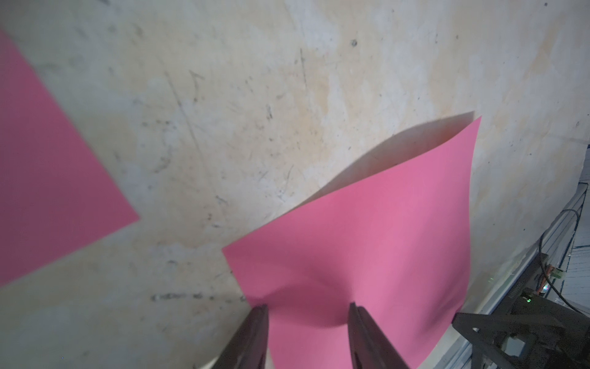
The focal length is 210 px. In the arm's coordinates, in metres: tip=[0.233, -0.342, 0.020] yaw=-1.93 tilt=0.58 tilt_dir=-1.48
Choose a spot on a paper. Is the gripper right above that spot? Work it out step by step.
Paper: pixel (373, 246)
Spot straight below the gripper: (295, 302)
Error right in the picture ≈ 0.050 m
Error up in the picture ≈ 0.015 m
Picture right, in the arm's axes = (cos(yaw), sin(yaw)) = (cos(-1.93), sin(-1.93)) = (-0.352, -0.936)
Picture up, in the arm's axes = (-sin(yaw), cos(yaw)) = (0.936, -0.352)
Move = error right * picture right + error up * picture up = 0.050 * (-0.352, -0.936) + 0.015 * (0.936, -0.352) = (-0.004, -0.052) m
Target = tip + move = (0.233, -0.342) + (-0.004, -0.052) = (0.229, -0.394) m
Distance to move = sqrt((-0.004)^2 + (-0.052)^2) = 0.052 m
Lined up (within 0.02 m)? 0.052 >= 0.02, so no
